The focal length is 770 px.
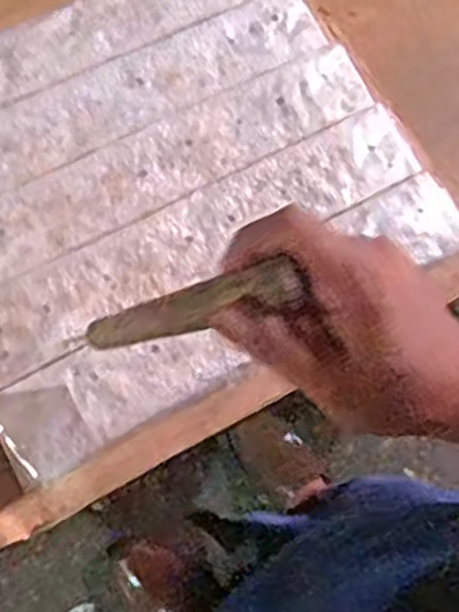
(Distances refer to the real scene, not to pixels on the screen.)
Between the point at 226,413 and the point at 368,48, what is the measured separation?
35.0 cm

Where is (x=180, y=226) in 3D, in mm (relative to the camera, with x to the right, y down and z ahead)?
(-35, -58, 556)

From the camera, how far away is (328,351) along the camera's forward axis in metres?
0.337

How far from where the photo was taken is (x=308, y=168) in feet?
1.916

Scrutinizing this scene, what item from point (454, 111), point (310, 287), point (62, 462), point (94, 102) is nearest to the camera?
point (310, 287)

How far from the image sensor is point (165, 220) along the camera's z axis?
55.6cm

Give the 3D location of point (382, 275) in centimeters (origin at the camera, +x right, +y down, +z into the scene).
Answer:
(6.7, -1.4, 34.2)

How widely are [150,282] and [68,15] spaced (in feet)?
0.754

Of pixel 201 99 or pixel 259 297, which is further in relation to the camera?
pixel 201 99

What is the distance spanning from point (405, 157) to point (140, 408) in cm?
28.3

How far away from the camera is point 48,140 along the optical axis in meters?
0.558

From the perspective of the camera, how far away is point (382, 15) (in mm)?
699

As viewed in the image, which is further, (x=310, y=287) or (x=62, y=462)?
(x=62, y=462)

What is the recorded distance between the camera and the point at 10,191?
0.544m

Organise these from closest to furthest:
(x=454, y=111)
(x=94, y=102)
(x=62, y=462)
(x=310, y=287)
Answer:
1. (x=310, y=287)
2. (x=62, y=462)
3. (x=94, y=102)
4. (x=454, y=111)

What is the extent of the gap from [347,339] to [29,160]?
317 millimetres

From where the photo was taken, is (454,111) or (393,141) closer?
(393,141)

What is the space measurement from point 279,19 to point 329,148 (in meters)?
0.121

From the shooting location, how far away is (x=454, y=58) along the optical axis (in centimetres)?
70.6

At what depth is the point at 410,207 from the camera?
59.1 cm

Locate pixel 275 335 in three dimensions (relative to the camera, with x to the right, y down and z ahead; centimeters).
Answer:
(2.0, 1.2, 33.4)

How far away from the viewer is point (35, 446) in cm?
50.8

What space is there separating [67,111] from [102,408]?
0.224m
